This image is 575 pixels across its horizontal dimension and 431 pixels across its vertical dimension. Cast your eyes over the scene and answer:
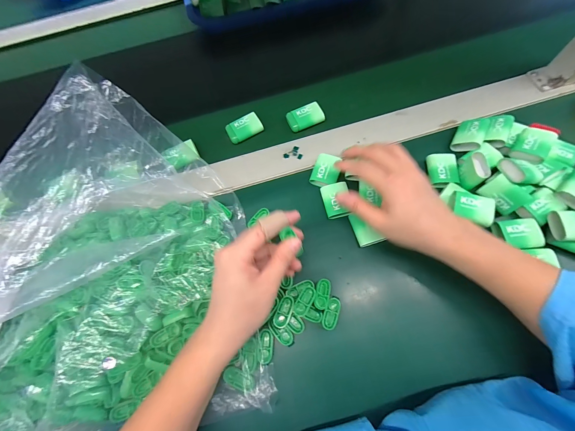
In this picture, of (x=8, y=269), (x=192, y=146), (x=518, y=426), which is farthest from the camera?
(x=192, y=146)

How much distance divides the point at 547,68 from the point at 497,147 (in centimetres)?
17.4

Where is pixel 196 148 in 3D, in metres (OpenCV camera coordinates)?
(-0.135, -0.100, 0.382)

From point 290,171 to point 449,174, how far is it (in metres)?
0.205

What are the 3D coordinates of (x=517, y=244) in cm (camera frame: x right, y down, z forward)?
(26.4, 3.4, 29.6)

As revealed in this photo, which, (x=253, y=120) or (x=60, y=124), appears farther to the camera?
(x=253, y=120)

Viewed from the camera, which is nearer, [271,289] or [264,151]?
[271,289]

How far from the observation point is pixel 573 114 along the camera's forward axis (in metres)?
0.368

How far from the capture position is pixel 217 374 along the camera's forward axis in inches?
8.38

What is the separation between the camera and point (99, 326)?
25.5 cm

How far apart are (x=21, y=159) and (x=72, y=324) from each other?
0.175 meters

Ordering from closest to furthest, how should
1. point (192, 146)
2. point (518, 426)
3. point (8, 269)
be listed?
point (518, 426) → point (8, 269) → point (192, 146)

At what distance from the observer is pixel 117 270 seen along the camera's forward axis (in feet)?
0.920

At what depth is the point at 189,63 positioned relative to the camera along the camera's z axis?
0.464 meters

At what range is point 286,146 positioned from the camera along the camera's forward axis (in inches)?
14.58

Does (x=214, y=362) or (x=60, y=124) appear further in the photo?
(x=60, y=124)

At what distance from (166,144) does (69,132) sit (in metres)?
0.096

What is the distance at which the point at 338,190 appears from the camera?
335 millimetres

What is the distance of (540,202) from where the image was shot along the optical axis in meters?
0.302

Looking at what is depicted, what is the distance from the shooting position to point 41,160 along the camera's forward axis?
0.264 metres

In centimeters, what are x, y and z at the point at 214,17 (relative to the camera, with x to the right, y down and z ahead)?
(-12.8, -34.9, 45.2)

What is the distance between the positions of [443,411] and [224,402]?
0.680 feet

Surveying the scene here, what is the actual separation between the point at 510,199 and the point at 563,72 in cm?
23.4
